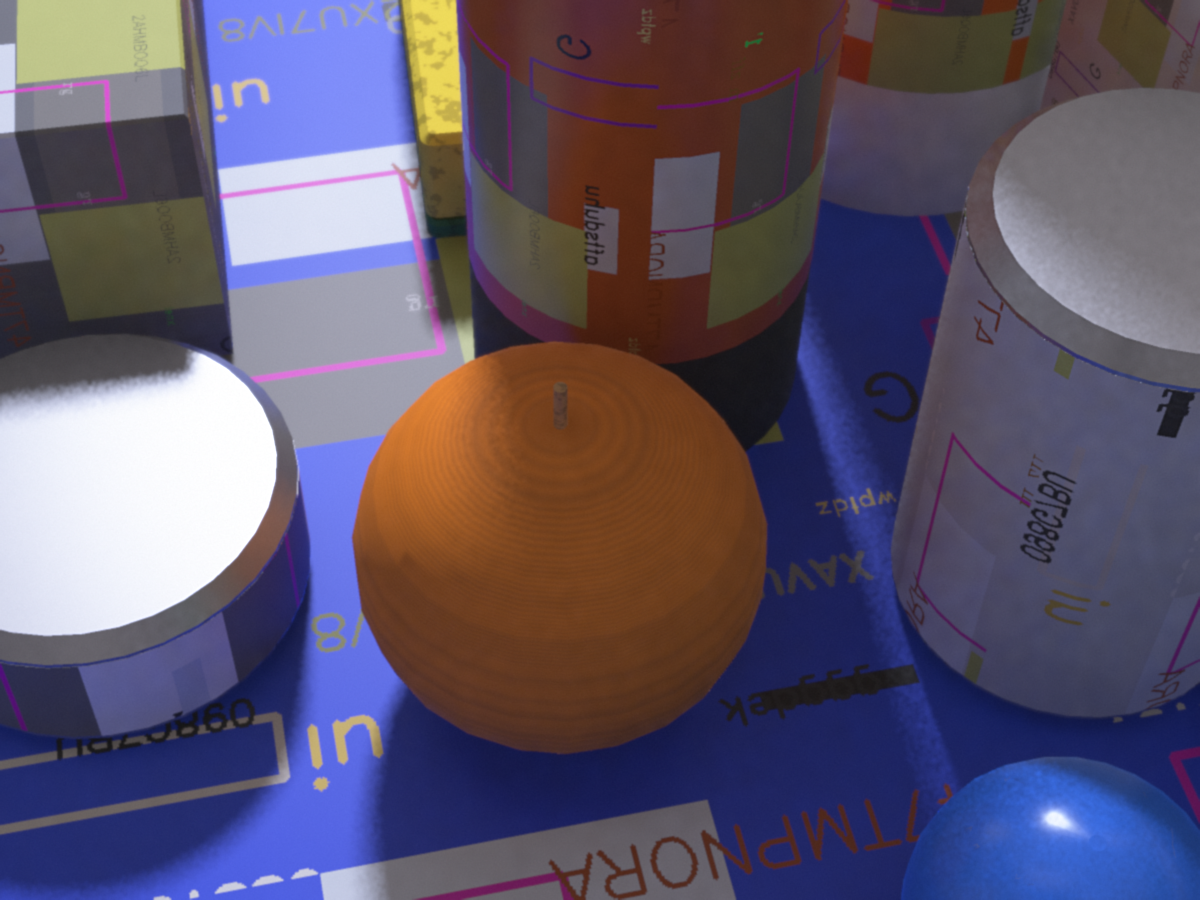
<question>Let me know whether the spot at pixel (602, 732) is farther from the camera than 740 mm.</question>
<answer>No.</answer>
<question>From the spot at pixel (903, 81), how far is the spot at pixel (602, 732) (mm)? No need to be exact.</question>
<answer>186 mm.</answer>
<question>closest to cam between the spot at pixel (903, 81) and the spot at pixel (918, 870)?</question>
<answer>The spot at pixel (918, 870).</answer>
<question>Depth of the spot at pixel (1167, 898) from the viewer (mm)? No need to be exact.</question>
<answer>320 mm.</answer>
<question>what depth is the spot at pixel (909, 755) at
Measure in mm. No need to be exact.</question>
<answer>398 mm.</answer>
